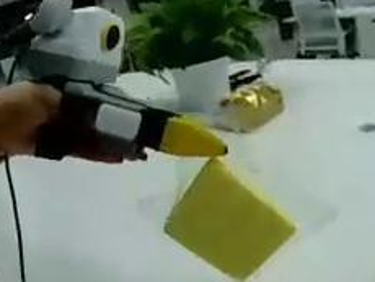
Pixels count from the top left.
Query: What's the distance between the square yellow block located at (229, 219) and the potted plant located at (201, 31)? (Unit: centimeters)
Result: approximately 63.9 centimeters
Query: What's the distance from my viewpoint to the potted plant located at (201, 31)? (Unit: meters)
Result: approximately 0.774 meters
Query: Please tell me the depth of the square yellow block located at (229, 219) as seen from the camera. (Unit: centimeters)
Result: approximately 25.8 centimeters
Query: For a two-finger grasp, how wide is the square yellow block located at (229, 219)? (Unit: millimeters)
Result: approximately 84 millimeters
